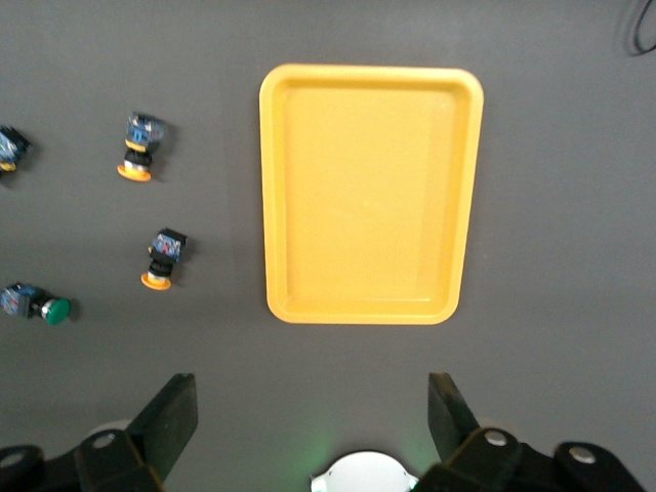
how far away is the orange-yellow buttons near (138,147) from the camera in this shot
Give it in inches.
19 inches.

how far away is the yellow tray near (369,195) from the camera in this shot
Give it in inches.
21 inches.

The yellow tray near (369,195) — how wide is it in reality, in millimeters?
267 millimeters.

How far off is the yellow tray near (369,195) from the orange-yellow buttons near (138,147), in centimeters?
29 centimeters.

